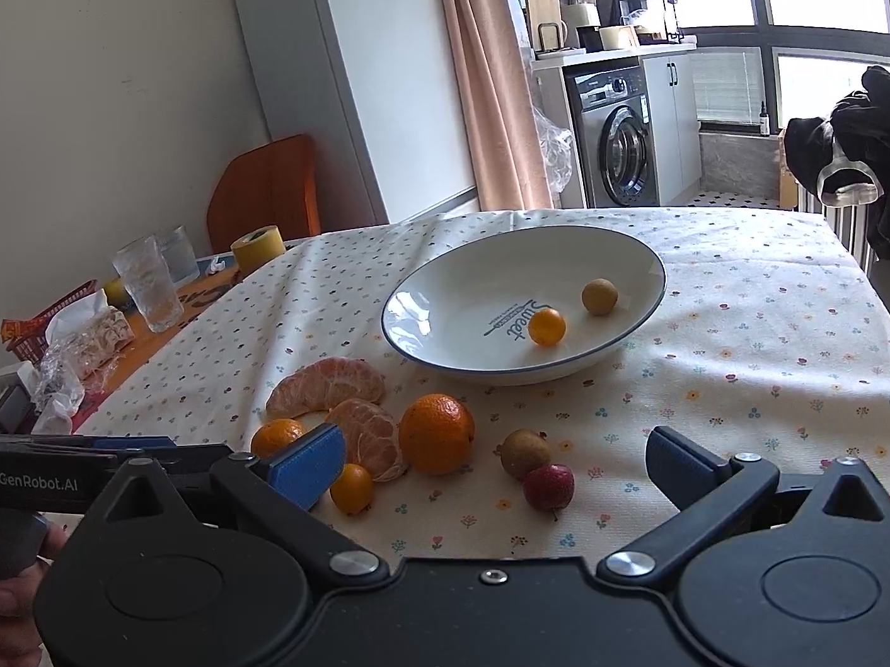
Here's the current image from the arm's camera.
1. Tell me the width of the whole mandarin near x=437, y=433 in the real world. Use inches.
1.6in
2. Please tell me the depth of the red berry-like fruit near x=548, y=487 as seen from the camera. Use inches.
8.1in
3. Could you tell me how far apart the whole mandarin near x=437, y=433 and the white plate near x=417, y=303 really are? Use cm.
16.2cm
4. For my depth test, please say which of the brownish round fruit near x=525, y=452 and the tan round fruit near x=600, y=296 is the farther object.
the tan round fruit
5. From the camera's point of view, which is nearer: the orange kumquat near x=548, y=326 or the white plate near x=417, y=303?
the orange kumquat
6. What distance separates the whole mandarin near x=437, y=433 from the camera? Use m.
0.231m
